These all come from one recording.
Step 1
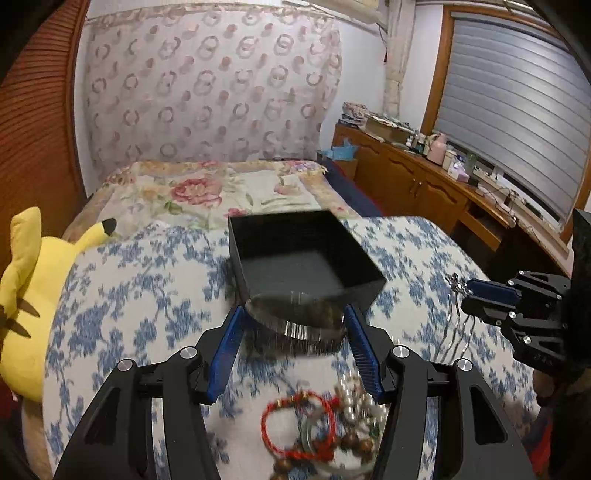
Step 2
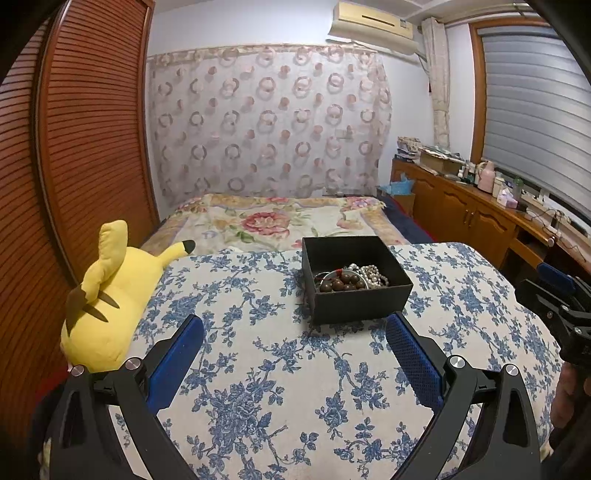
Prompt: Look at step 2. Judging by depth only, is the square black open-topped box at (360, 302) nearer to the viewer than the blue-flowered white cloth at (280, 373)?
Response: no

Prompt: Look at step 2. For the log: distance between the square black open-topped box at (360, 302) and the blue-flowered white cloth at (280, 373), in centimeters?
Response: Around 12.4 centimetres, point to point.

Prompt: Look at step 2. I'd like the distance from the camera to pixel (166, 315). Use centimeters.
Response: Approximately 27.8 centimetres.

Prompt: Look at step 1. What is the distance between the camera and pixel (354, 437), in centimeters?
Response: Roughly 12.7 centimetres from the viewpoint.

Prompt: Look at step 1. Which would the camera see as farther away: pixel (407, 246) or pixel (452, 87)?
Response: It would be pixel (452, 87).

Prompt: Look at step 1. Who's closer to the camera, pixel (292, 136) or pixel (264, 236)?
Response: pixel (264, 236)

